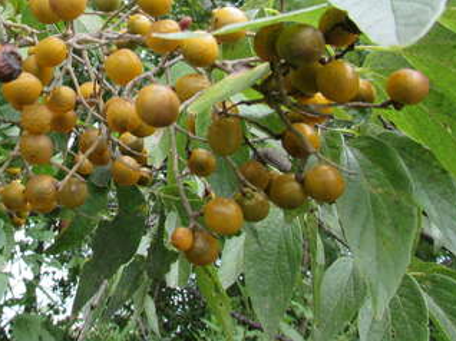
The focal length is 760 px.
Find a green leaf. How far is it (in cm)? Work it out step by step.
Position in the image: (377, 215)
Endpoints: (367, 136), (387, 304)
Apparent size = sqrt((387 - 367)^2 + (304 - 136)^2) = 169 px
Physical size: about 5.3 cm
Distance = focal length * physical size / apparent size = 760 * 5.3 / 169 = 23.8 cm
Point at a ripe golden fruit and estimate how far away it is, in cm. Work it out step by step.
Position in the image: (300, 45)
Endpoints: (277, 42), (324, 47)
Apparent size = sqrt((324 - 277)^2 + (47 - 42)^2) = 47 px
Physical size: about 1.4 cm
Distance = focal length * physical size / apparent size = 760 * 1.4 / 47 = 22.6 cm
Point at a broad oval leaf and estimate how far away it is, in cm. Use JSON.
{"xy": [400, 0], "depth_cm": 18.3}
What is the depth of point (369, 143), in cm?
26.0
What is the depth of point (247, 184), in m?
0.279
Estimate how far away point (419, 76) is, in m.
0.238
